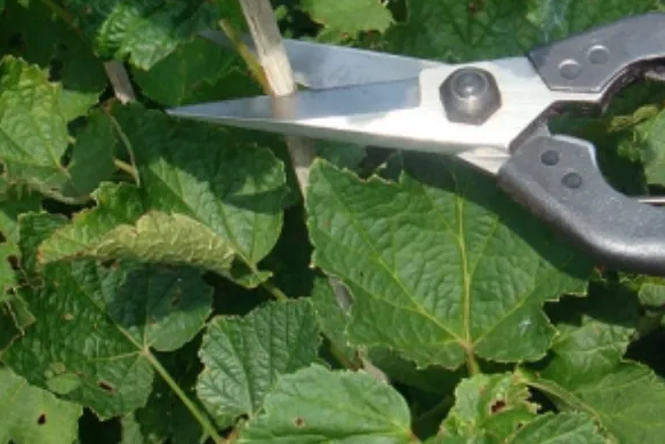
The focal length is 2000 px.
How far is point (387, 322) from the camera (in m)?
0.50
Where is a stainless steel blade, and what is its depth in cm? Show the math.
Location: (395, 113)
Edge pixels: (170, 113), (595, 98)
Span in pixels = √((595 - 170)² + (113 - 98)²) = 425 px
Physical span ≈ 10.4 cm
Depth = focal length × physical span / span in pixels = 2000 × 10.4 / 425 = 48.9 cm
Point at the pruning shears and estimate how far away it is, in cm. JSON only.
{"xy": [526, 142], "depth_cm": 49.3}
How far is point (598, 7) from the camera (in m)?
0.54
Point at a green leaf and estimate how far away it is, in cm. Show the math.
Location: (439, 267)
Edge pixels: (309, 211), (551, 324)
Span in pixels = √((551 - 309)² + (324 - 211)²) = 267 px
Physical span ≈ 6.8 cm
Depth = focal length × physical span / span in pixels = 2000 × 6.8 / 267 = 50.9 cm
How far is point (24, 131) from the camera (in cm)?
58.3
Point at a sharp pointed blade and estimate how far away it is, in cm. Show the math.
Location: (339, 64)
Edge pixels: (207, 37), (440, 64)
Span in pixels = √((440 - 207)² + (64 - 37)²) = 235 px
Physical span ≈ 6.0 cm
Depth = focal length × physical span / span in pixels = 2000 × 6.0 / 235 = 51.1 cm
